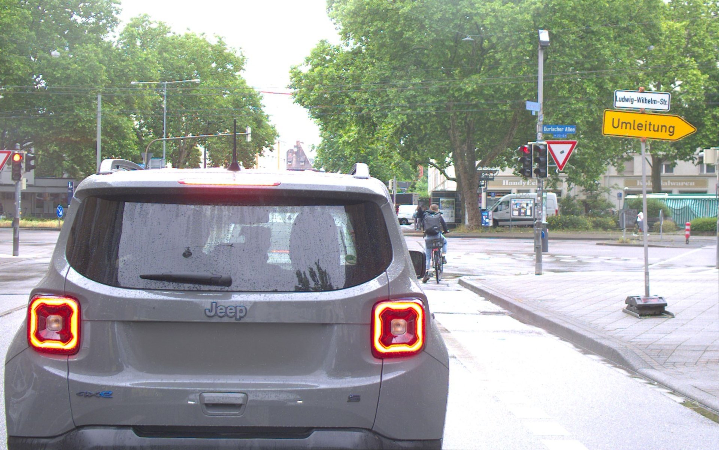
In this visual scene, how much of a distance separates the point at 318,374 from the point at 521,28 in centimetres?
6598

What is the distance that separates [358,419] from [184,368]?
676 millimetres

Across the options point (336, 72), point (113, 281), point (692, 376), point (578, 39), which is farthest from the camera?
point (336, 72)

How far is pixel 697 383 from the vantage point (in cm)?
1158

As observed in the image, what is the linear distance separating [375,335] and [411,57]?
69.1 m

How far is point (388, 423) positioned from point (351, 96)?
231 feet

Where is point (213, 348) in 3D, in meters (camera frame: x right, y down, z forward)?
(-0.54, 0.47, 4.78)

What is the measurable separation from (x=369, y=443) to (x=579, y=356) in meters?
9.31

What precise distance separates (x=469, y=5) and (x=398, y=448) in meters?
68.3

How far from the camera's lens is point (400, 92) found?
7119 cm

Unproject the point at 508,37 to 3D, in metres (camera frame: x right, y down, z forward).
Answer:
(9.34, -11.17, 79.02)

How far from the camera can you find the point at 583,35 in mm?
69434

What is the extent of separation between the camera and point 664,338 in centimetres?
1426

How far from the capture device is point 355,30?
7623cm

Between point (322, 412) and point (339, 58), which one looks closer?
point (322, 412)

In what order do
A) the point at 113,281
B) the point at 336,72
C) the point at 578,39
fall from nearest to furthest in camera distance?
the point at 113,281 → the point at 578,39 → the point at 336,72

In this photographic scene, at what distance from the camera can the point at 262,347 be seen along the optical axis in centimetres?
476

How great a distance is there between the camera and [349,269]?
4.81 meters

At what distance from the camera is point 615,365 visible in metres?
13.2

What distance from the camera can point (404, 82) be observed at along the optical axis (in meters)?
72.1

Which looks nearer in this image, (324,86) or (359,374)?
(359,374)

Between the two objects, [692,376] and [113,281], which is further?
[692,376]

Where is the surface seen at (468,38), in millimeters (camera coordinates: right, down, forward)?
(6675, -10839, 76814)
